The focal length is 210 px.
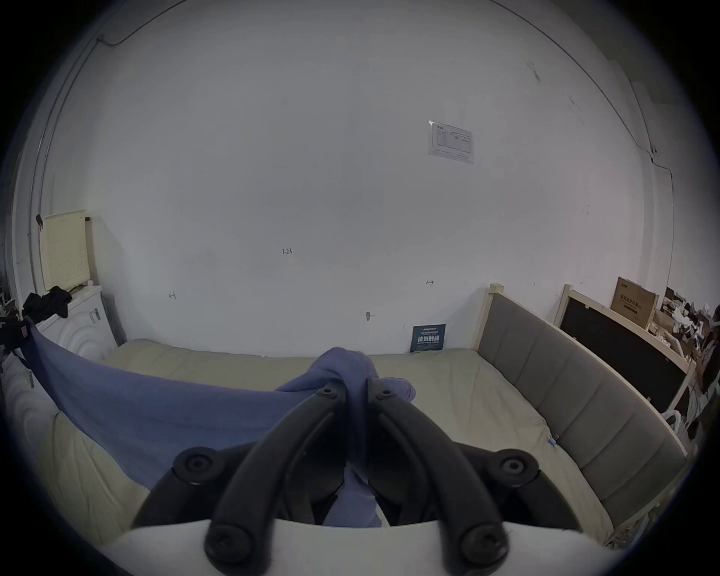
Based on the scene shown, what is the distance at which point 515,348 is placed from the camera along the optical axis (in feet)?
2.252

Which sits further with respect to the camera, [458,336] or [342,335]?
[458,336]

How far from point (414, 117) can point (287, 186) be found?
595 mm

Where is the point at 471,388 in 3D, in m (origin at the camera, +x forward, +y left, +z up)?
(0.696, -0.432, -0.387)

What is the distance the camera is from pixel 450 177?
77.4 centimetres

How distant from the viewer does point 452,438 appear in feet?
1.639

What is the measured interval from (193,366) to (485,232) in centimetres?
146.8

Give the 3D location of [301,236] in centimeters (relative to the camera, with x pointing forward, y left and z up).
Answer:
(78.7, 22.7, 20.2)

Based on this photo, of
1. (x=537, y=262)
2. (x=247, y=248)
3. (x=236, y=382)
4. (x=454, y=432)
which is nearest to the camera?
(x=454, y=432)

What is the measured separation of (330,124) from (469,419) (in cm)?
117.1

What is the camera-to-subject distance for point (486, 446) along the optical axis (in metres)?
0.446

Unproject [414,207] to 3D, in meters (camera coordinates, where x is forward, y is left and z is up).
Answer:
(0.802, -0.220, 0.328)

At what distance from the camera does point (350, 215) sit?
0.785 meters

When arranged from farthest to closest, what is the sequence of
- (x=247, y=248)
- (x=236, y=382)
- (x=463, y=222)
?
(x=463, y=222)
(x=247, y=248)
(x=236, y=382)

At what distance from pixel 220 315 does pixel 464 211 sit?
119.2cm

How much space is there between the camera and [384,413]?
0.239 feet

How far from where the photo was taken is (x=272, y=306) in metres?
0.855

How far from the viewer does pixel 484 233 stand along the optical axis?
2.850 ft

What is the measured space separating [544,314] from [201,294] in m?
2.010

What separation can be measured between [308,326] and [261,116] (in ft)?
3.005

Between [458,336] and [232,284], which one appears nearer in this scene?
[232,284]

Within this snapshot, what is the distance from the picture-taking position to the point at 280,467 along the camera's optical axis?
4.3 cm
